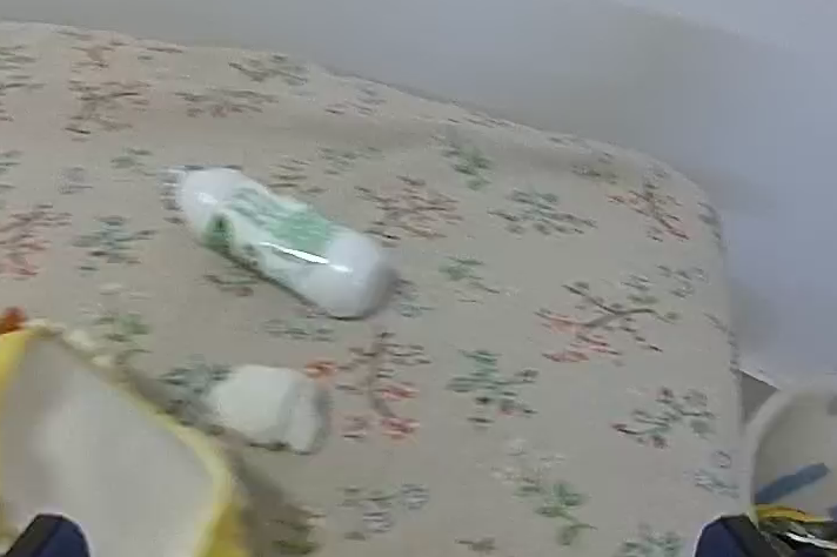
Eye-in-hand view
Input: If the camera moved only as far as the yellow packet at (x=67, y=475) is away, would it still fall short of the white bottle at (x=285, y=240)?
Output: yes
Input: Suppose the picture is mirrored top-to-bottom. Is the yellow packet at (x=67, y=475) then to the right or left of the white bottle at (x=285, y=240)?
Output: left
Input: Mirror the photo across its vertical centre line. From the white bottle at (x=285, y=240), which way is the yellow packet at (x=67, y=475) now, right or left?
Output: right
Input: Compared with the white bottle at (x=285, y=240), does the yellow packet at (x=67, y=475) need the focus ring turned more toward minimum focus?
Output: yes
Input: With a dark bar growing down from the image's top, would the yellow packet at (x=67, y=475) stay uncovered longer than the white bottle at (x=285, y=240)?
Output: yes
